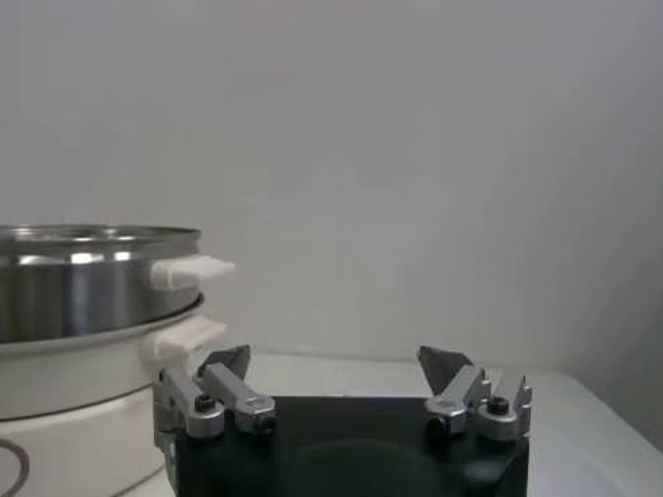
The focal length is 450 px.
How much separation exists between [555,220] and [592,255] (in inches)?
2.92

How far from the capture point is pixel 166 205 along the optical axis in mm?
740

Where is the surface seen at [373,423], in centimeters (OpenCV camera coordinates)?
(1.4, 5.9, 15.0)

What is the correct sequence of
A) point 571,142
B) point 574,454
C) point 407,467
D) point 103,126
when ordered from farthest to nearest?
point 103,126
point 571,142
point 574,454
point 407,467

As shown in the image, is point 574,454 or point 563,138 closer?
point 574,454

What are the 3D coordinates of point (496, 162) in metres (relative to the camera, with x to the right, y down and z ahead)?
(0.244, -0.127, 0.674)

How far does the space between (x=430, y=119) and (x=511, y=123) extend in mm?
117

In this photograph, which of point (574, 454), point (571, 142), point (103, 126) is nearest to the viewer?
point (574, 454)

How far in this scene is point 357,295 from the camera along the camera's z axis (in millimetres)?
712

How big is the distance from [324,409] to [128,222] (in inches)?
27.25

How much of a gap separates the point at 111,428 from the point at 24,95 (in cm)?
68.9

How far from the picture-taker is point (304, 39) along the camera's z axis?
2.285ft

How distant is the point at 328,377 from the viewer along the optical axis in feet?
2.092

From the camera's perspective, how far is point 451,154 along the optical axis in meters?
0.680

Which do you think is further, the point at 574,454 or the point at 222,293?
the point at 222,293

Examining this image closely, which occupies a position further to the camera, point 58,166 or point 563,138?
point 58,166

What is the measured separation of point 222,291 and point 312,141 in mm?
285

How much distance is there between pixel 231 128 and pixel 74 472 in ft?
1.768

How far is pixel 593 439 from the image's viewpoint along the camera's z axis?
489 millimetres

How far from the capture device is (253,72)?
709 millimetres

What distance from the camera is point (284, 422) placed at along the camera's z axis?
0.493ft

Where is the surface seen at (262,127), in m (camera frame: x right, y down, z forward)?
(-0.110, -0.192, 0.712)

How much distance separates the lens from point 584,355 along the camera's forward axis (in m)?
0.683
